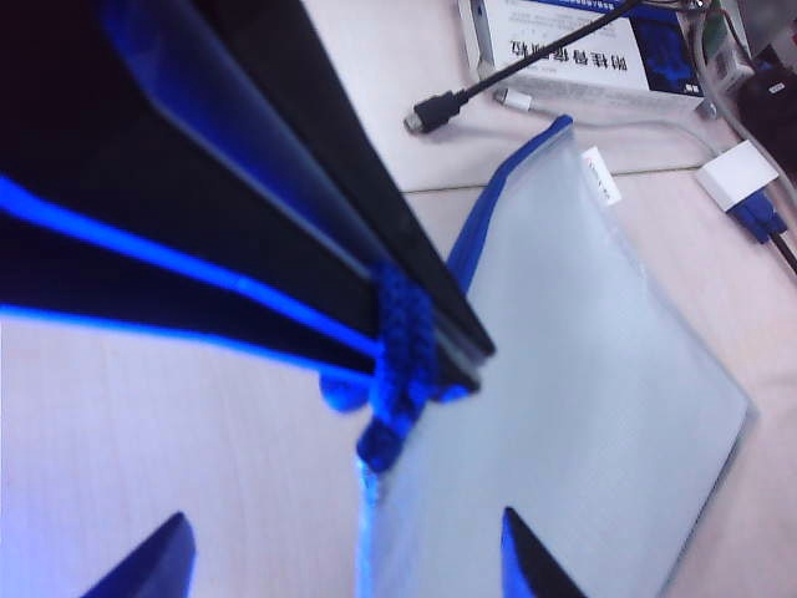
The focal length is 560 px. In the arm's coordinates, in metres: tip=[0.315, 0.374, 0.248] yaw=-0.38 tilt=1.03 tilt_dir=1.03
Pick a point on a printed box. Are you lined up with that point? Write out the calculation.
Printed box: at (562, 55)
Where the gripper would land if it went straight down: (275, 554)
Error right in the picture ≈ 0.167 m
Error up in the picture ≈ 0.349 m
Picture right, in the arm's axes = (cos(yaw), sin(yaw)) = (cos(-0.38), sin(-0.38)) = (0.929, -0.371)
Picture up, in the arm's axes = (-sin(yaw), cos(yaw)) = (0.371, 0.929)
Move = error right * picture right + error up * picture up = 0.167 * (0.929, -0.371) + 0.349 * (0.371, 0.929) = (0.285, 0.262) m
Target = tip + move = (0.315, 0.374) + (0.285, 0.262) = (0.600, 0.636) m
Length of the move = sqrt(0.285^2 + 0.262^2) = 0.387 m
Lined up (within 0.02 m)? 0.387 >= 0.02, so no
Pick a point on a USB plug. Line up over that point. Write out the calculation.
USB plug: at (430, 115)
Where the gripper would land if it went straight down: (275, 554)
Error right in the picture ≈ 0.069 m
Error up in the picture ≈ 0.277 m
Picture right, in the arm's axes = (cos(yaw), sin(yaw)) = (cos(-0.38), sin(-0.38)) = (0.929, -0.371)
Picture up, in the arm's axes = (-sin(yaw), cos(yaw)) = (0.371, 0.929)
Move = error right * picture right + error up * picture up = 0.069 * (0.929, -0.371) + 0.277 * (0.371, 0.929) = (0.167, 0.232) m
Target = tip + move = (0.315, 0.374) + (0.167, 0.232) = (0.482, 0.606) m
Length of the move = sqrt(0.167^2 + 0.232^2) = 0.286 m
Lined up to begin with (within 0.02 m)? 0.286 >= 0.02, so no
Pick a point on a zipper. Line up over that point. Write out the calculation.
Zipper: at (482, 214)
Where the gripper would land if it went straight down: (275, 554)
Error right in the picture ≈ 0.108 m
Error up in the picture ≈ 0.209 m
Picture right, in the arm's axes = (cos(yaw), sin(yaw)) = (cos(-0.38), sin(-0.38)) = (0.929, -0.371)
Picture up, in the arm's axes = (-sin(yaw), cos(yaw)) = (0.371, 0.929)
Move = error right * picture right + error up * picture up = 0.108 * (0.929, -0.371) + 0.209 * (0.371, 0.929) = (0.178, 0.154) m
Target = tip + move = (0.315, 0.374) + (0.178, 0.154) = (0.493, 0.528) m
Length of the move = sqrt(0.178^2 + 0.154^2) = 0.235 m
Lined up to begin with (within 0.02 m)? 0.235 >= 0.02, so no
